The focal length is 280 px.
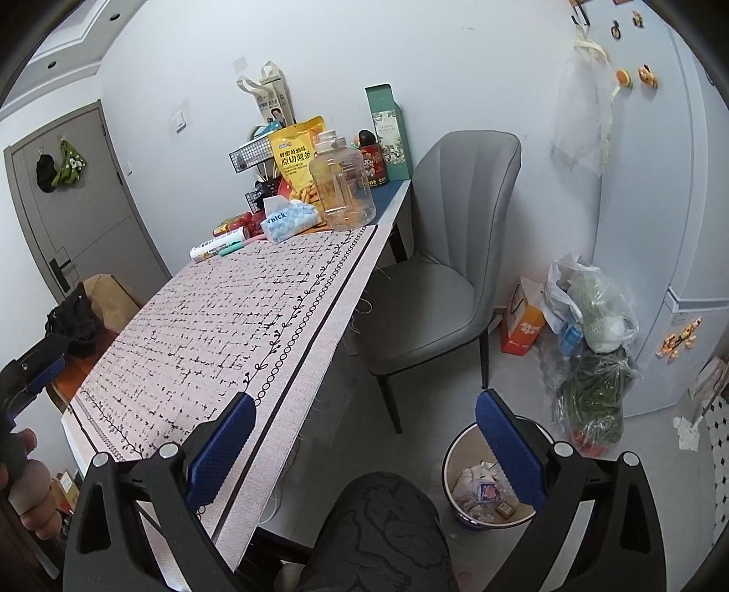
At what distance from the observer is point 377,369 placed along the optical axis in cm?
71.1

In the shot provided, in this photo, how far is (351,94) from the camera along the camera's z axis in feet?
2.527

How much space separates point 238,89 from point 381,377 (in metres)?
1.267

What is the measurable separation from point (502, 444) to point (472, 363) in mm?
1119

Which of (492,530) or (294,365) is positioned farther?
(492,530)

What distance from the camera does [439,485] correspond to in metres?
0.777

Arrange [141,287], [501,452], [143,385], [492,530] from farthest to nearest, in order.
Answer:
1. [141,287]
2. [492,530]
3. [143,385]
4. [501,452]

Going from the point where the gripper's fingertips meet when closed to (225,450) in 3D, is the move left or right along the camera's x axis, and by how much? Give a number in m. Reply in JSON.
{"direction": "left", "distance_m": 0.048}

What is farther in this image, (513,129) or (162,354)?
(513,129)

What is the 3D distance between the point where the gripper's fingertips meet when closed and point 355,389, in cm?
109.9

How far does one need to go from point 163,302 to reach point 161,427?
458mm

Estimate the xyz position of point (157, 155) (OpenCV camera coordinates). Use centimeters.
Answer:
(-121.5, -92.0, 110.9)

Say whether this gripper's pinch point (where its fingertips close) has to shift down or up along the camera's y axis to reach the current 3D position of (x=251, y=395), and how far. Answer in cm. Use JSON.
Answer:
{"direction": "down", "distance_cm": 6.0}

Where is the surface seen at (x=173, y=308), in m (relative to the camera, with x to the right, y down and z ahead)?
(-0.452, -0.008, 0.549)

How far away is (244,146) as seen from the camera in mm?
859

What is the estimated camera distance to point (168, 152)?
1083mm

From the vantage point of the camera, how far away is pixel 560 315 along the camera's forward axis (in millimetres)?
809

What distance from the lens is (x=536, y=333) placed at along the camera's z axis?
964 millimetres

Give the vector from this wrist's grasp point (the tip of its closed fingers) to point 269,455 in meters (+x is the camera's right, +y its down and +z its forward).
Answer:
(-0.093, 0.102, 0.105)

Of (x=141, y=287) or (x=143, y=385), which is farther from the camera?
(x=141, y=287)

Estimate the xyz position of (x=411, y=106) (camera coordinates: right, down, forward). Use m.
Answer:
(0.158, -0.699, 0.754)

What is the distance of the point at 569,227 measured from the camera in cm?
84.0

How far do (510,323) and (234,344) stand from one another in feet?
3.460

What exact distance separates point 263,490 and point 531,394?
1.046 metres

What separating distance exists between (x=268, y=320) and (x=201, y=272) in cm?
42.8

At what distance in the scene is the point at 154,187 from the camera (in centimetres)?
126.9

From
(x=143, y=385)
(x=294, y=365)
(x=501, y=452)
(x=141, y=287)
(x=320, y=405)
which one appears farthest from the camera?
(x=141, y=287)
